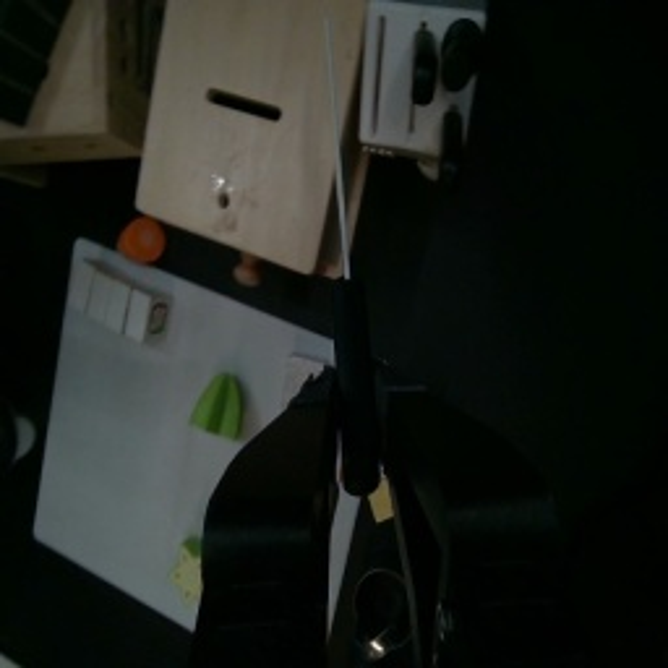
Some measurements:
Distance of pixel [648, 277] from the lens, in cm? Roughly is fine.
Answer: 33cm.
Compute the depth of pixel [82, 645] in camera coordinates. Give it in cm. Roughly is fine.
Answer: 47cm.
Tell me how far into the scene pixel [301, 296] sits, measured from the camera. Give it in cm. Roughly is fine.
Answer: 39cm.
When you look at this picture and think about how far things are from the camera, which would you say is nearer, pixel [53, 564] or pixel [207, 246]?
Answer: Pixel [207, 246].
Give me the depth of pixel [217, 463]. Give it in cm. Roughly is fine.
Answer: 42cm.
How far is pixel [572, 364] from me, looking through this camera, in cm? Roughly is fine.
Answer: 35cm.
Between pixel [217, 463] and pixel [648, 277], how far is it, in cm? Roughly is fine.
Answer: 41cm.
